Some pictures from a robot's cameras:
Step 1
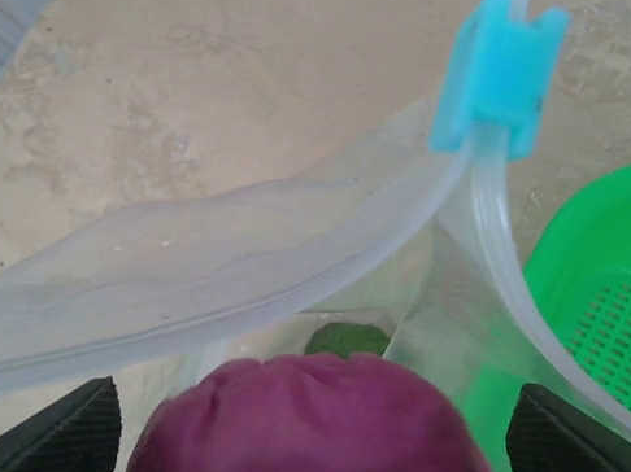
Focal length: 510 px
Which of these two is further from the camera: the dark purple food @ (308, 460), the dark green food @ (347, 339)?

Measured from the camera, the farther of the dark purple food @ (308, 460) and the dark green food @ (347, 339) is the dark green food.

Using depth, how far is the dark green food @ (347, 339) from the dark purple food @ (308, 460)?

Measured point to point, the dark green food @ (347, 339) and the dark purple food @ (308, 460) are 28.1 centimetres apart.

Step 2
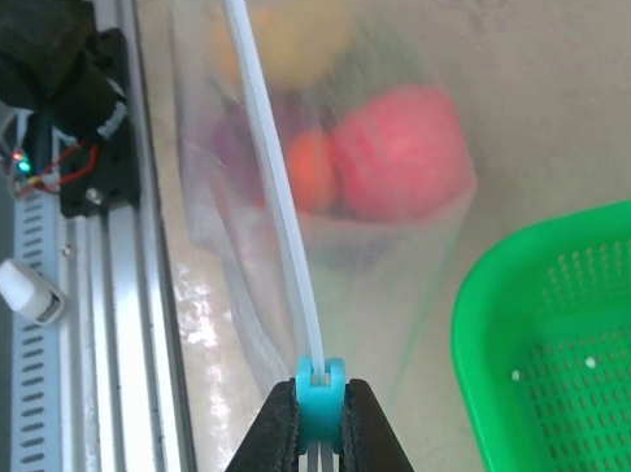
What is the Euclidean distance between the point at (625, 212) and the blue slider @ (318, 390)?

The point at (625, 212) and the blue slider @ (318, 390) sit about 23.3 centimetres from each other.

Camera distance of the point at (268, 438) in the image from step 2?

The point at (268, 438) in the image from step 2 sits 7.1 centimetres from the camera.

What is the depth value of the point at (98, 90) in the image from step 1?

Judging by eye, the point at (98, 90) in the image from step 1 is 46.2 centimetres from the camera.

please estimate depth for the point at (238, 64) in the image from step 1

From the lens, the point at (238, 64) in the image from step 1 is about 43.4 centimetres away.

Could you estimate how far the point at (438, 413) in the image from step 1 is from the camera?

The point at (438, 413) in the image from step 1 has a depth from the camera of 9.0 centimetres.

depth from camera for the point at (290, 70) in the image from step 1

The point at (290, 70) in the image from step 1 has a depth from the camera of 42.2 centimetres.

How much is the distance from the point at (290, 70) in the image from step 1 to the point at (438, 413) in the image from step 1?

distance from the point at (290, 70) in the image from step 1 to the point at (438, 413) in the image from step 1 is roughly 37.4 centimetres

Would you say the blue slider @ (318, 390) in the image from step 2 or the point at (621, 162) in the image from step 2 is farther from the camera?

Measured from the camera, the farther of the blue slider @ (318, 390) in the image from step 2 and the point at (621, 162) in the image from step 2 is the point at (621, 162) in the image from step 2.

